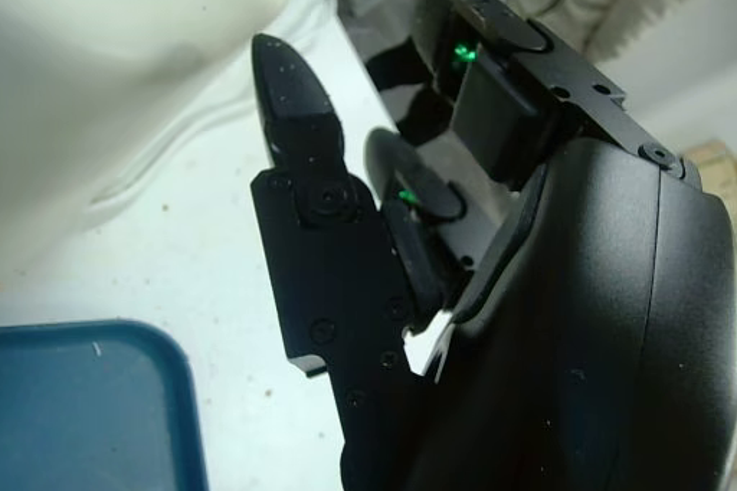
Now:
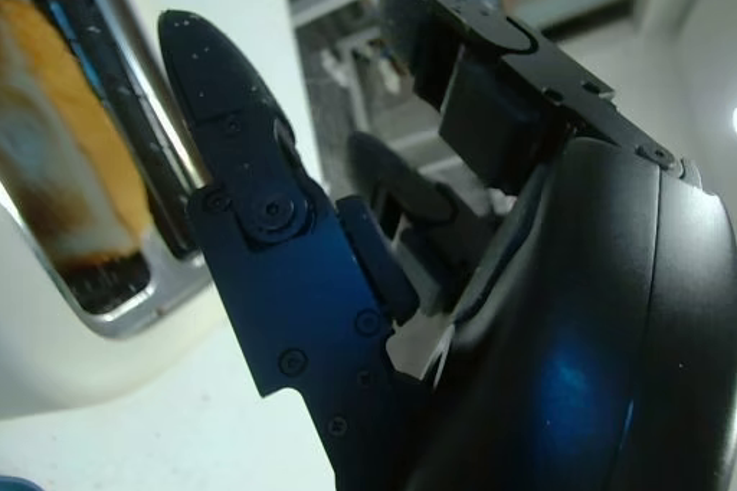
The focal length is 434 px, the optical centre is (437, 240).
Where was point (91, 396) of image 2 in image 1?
[115, 76]
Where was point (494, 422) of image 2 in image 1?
on the gripper
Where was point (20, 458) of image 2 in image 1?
[120, 306]
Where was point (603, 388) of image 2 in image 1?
on the gripper
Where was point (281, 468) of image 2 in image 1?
hidden
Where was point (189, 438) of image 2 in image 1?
hidden
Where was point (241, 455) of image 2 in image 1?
hidden
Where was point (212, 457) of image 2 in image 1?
hidden
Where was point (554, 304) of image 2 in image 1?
on the gripper
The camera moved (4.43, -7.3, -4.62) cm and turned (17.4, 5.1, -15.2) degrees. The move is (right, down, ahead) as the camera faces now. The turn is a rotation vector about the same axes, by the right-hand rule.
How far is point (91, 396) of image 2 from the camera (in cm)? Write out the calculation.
Match in image 1: (115, 76)
Lens distortion: small
Corrected for the turn = (115, 76) rotated by (-17.4, -5.1, 15.2) degrees = (123, 128)
Parallax in y = 128 - 396 = -268 px
Pixels from centre = 128 - 240 = -112 px
Depth = (focal length · move down - pixels from centre · move ahead) / parallax = (434 · (-7.3) - (-112) · (-4.62)) / (-268) = (-3168.2 - 517.44) / (-268) = -3685.64 / (-268) = 13.8 cm
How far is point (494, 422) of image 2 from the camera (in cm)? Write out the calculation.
Match in image 1: it moves with the camera, so can't triangulate
Estimated depth ≈ 5.5 cm
